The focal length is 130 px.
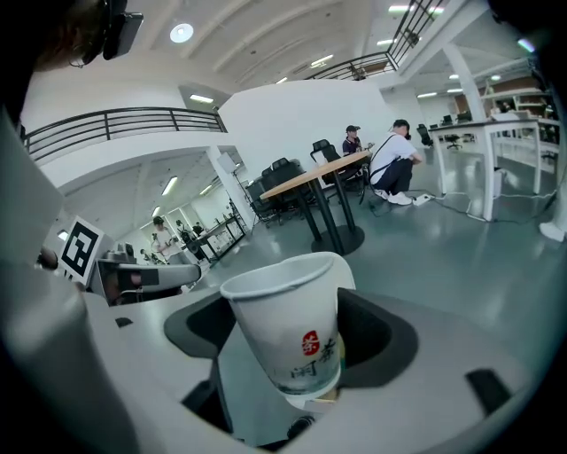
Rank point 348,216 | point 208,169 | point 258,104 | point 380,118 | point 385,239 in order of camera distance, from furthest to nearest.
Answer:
point 208,169 → point 258,104 → point 380,118 → point 348,216 → point 385,239

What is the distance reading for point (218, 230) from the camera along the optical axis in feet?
7.996

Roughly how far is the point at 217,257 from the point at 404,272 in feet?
8.368

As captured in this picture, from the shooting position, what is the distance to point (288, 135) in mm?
2556

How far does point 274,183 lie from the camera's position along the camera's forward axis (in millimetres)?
2516

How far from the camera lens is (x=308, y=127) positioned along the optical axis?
234.8 cm

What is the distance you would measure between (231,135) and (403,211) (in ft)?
12.755

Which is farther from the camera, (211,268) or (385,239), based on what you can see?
(211,268)

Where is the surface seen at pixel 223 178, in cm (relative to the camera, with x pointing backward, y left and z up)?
(-278.8, 135.2, 104.3)

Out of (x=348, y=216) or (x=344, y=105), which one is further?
(x=344, y=105)

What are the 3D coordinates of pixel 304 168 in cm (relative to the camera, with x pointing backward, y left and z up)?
(-274.6, -44.0, 122.8)

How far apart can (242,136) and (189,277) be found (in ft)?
12.186

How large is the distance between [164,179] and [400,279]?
16.043 ft

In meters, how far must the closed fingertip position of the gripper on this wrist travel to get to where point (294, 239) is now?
1.587

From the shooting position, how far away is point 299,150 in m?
2.623

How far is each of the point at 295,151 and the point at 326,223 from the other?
230.2 centimetres

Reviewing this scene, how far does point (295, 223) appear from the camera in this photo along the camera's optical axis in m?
2.165

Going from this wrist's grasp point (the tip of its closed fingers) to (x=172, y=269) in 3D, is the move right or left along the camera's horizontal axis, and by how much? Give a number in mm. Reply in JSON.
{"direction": "left", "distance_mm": 120}

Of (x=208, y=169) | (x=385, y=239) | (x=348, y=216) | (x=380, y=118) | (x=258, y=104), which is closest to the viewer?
(x=385, y=239)

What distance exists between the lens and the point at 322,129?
2294 millimetres

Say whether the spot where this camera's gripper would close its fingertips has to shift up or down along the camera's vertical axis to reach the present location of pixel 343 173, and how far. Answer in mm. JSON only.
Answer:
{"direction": "up", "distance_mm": 885}

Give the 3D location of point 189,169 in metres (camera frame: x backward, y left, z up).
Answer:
(-3.371, 2.835, 1.654)

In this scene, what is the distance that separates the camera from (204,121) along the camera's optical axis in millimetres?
2697

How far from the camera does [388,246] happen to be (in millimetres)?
861

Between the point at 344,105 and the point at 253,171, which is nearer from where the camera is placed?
the point at 344,105

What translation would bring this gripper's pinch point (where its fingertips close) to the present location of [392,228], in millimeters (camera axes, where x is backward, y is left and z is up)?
(-876, -957, 24)

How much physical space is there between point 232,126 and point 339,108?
2561mm
